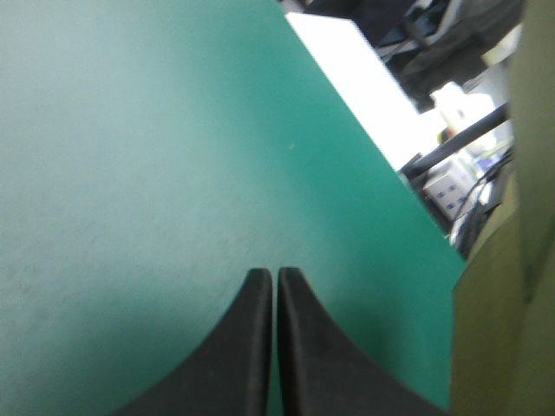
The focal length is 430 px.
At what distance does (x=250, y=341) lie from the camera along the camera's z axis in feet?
0.263

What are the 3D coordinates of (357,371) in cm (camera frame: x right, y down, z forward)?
(1.4, 3.0, 7.0)

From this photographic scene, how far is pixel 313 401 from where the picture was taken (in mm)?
61

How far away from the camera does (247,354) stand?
0.075 metres

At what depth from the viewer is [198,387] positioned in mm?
65

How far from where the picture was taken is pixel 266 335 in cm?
9.1

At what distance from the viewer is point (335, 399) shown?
0.061 m

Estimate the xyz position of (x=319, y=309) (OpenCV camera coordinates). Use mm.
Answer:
(10, 27, 93)

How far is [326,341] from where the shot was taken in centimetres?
8.0

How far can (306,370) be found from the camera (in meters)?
0.071

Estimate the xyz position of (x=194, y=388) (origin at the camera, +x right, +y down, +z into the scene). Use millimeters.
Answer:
(-12, 30, 65)

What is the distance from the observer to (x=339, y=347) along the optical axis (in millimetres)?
78
